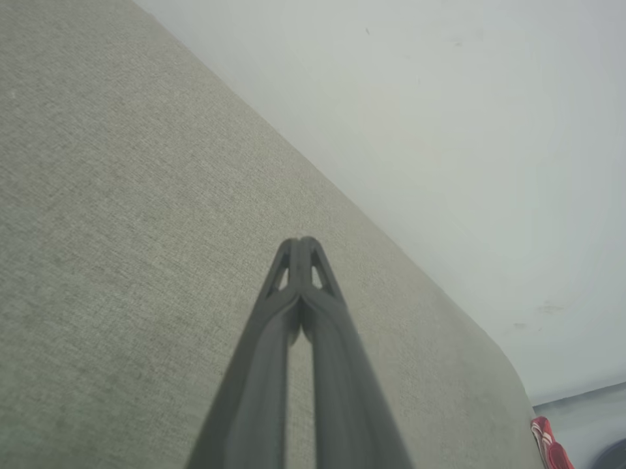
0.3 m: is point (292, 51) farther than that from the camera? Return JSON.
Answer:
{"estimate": true}
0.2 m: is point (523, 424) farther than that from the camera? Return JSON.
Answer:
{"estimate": true}
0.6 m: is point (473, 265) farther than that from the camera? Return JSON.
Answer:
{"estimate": true}
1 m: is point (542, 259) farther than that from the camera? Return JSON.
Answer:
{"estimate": false}
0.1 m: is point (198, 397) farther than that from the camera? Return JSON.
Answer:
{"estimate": true}
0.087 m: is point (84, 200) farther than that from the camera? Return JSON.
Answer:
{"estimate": true}
